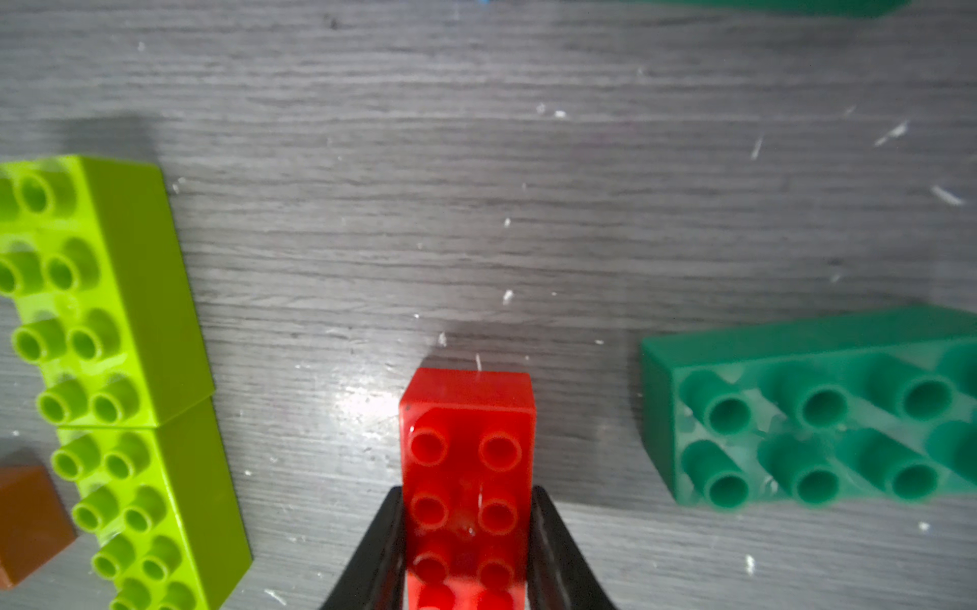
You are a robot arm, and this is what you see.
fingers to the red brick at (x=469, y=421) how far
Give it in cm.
3.2 centimeters
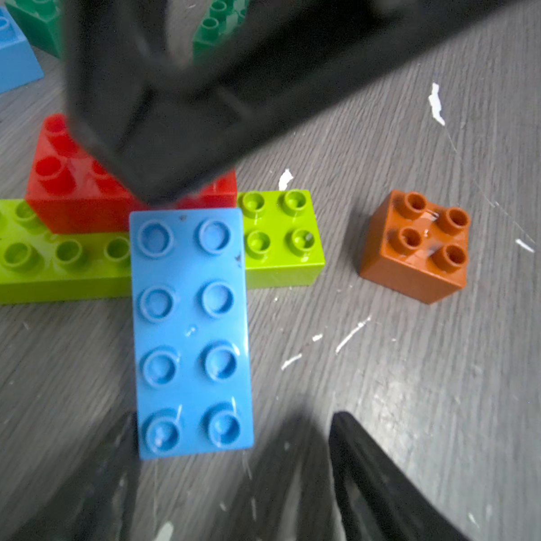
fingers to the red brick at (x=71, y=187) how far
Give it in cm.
8.5 centimeters
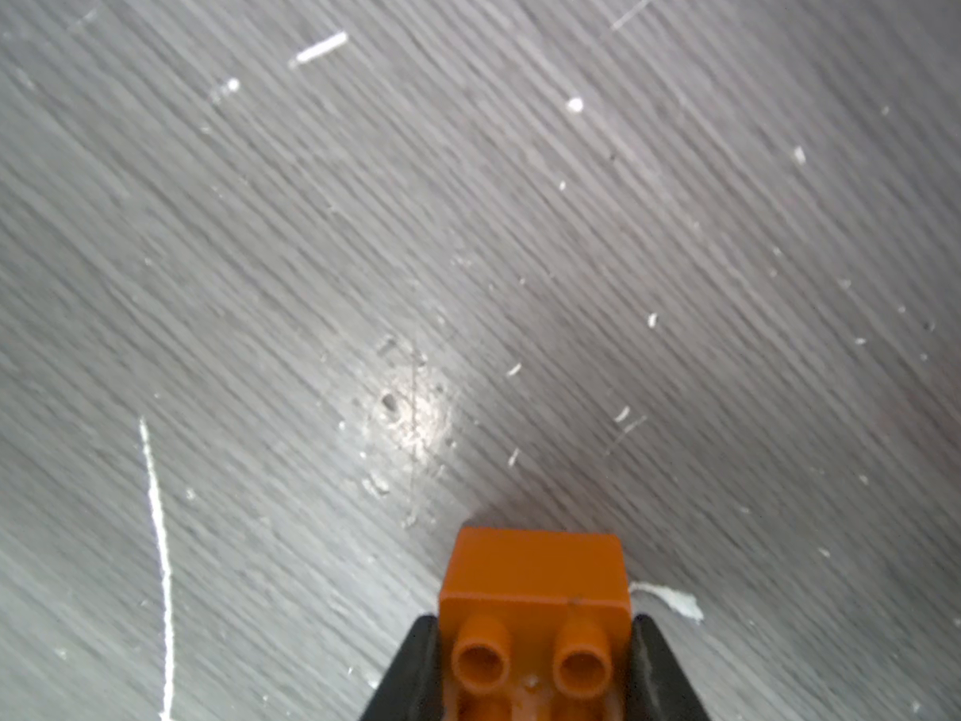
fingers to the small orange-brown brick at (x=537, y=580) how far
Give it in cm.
1.5 centimeters
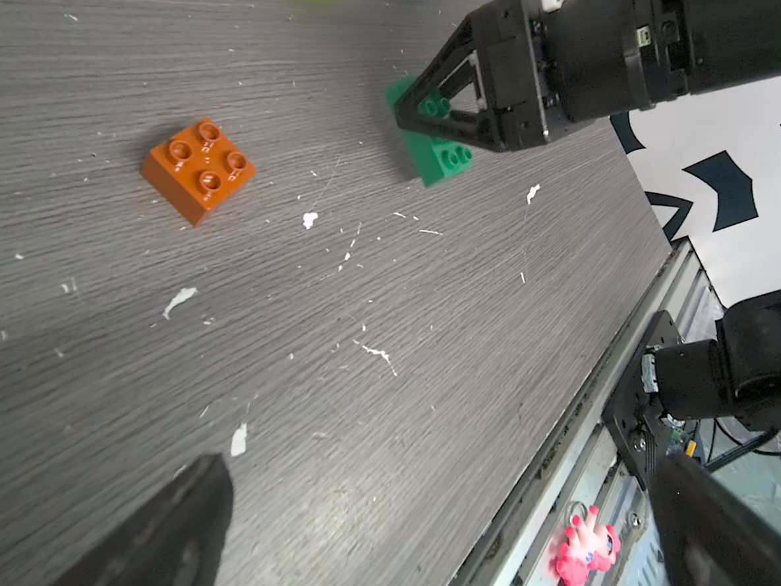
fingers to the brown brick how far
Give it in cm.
15.9 centimeters
